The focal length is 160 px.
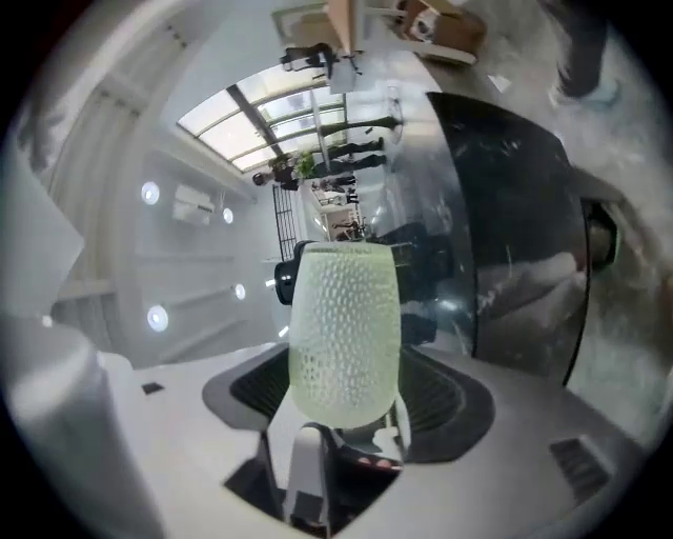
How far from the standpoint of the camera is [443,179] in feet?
0.453

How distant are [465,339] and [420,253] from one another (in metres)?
0.129

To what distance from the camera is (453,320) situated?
15.4 cm

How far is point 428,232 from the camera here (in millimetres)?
190

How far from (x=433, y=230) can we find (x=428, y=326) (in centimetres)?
13.9

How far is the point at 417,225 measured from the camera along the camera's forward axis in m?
0.217

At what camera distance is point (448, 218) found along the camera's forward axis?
0.472ft

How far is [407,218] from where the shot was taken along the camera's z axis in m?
0.251

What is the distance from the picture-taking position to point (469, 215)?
0.116 meters

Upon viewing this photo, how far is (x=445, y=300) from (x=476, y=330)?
0.050 meters

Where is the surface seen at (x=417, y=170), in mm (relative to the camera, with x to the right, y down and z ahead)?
(110, -135, 186)

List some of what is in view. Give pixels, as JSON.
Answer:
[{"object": "cup", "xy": [345, 325]}]

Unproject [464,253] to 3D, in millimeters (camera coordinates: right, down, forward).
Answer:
(119, -13, 128)

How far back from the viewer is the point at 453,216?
0.441 ft
